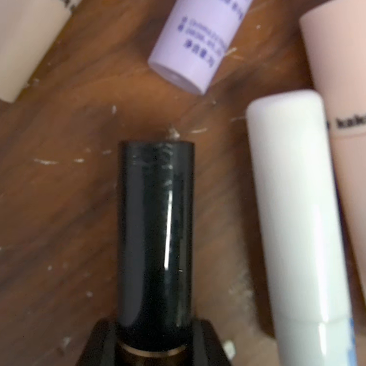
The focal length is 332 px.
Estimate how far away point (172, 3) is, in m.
0.10
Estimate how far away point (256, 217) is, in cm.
9.8
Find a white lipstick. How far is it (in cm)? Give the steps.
Pixel: (302, 242)
Endpoints: (263, 248), (341, 237)
Apparent span = √((341 − 263)² + (248 − 237)²) = 79 px
True span ≈ 1.9 cm
Distance from the camera = focal length × true span / apparent span = 332 × 1.9 / 79 = 8.0 cm
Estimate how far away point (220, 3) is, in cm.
7.9
